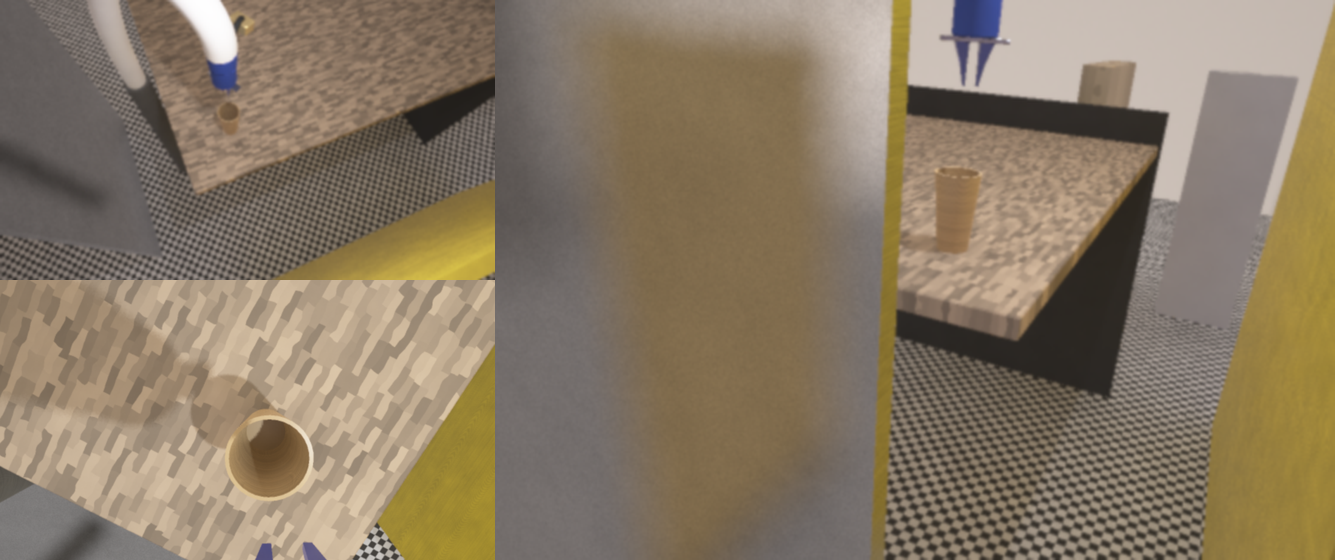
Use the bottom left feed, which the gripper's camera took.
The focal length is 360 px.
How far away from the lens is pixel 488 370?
38.01 inches

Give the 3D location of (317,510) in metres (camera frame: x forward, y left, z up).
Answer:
(0.397, -0.078, -0.100)

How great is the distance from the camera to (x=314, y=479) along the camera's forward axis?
1.286 feet

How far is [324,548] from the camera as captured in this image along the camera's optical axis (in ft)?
1.33

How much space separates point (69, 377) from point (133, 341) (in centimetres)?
7.7

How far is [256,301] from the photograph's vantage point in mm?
365

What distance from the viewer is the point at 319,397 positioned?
1.240 feet

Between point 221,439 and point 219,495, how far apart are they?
0.06 meters

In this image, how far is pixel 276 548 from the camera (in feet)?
1.33

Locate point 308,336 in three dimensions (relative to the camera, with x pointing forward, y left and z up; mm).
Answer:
(369, -62, 84)

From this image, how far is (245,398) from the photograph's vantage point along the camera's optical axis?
380 millimetres

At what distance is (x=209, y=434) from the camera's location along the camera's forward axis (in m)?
0.39

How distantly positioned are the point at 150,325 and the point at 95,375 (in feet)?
0.26

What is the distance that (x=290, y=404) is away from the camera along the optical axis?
0.38 meters

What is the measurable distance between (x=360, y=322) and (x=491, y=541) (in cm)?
57.1

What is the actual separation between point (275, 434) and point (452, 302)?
0.22m

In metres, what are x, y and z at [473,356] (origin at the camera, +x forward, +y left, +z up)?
(0.367, -0.230, 0.065)
